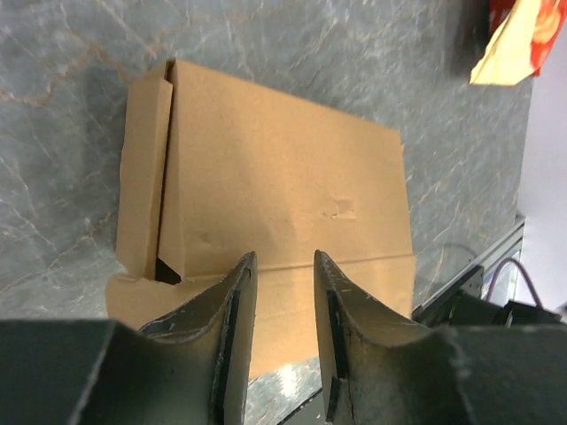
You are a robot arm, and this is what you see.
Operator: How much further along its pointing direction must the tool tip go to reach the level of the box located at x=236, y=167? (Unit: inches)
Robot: The box located at x=236, y=167: 1.4 inches.
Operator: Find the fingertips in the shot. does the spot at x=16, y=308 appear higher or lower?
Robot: The spot at x=16, y=308 is lower in the shot.
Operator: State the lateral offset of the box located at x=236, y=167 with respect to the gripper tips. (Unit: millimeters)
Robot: Maybe 21 millimeters to the left.
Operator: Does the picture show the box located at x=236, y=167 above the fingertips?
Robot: Yes.
